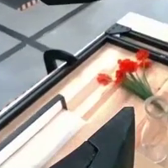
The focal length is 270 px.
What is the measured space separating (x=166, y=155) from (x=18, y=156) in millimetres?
284

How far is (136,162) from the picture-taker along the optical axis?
37.3 cm

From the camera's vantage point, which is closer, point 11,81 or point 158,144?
point 158,144

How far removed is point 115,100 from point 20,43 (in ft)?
6.089

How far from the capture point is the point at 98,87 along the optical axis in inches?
27.32

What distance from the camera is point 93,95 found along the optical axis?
677 mm

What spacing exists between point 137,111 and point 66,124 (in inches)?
9.35

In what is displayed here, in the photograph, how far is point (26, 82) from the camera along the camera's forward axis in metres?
2.019

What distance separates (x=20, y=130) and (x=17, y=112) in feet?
0.865

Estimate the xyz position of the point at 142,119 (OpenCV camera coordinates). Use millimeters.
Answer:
(132, 81, 604)

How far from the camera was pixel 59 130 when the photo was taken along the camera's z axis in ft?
1.418

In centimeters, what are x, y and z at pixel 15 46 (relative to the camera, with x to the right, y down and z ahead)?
(-53.9, -30.6, 235.5)

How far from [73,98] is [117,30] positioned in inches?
11.05

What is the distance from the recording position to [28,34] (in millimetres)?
2461

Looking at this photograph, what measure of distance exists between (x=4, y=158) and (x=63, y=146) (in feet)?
0.265

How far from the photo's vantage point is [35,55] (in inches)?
88.16

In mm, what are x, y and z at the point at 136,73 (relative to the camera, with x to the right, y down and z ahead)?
(136, -27, 692)

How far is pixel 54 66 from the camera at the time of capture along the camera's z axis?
0.786 m

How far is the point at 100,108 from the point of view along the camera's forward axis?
64.2 cm
